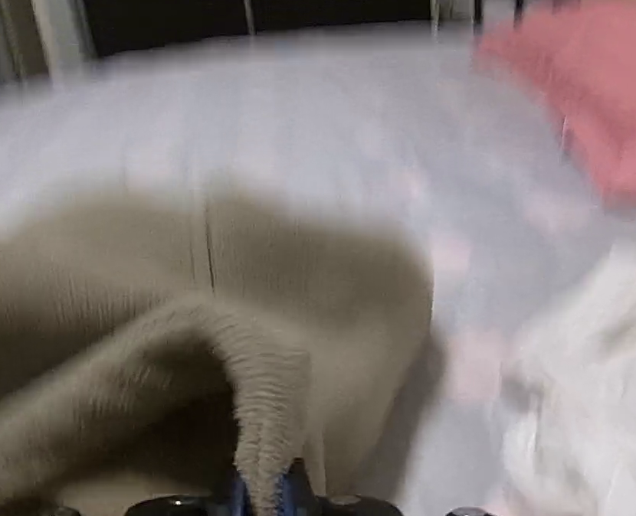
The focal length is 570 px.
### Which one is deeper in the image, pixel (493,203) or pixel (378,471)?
pixel (493,203)

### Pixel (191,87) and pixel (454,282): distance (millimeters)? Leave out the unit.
828

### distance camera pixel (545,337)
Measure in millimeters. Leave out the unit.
401

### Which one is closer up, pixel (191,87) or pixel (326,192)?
pixel (326,192)

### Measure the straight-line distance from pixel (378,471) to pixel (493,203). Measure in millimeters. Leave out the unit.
392

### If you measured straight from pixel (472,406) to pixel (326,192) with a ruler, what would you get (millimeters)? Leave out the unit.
356

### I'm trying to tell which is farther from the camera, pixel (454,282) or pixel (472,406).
pixel (454,282)

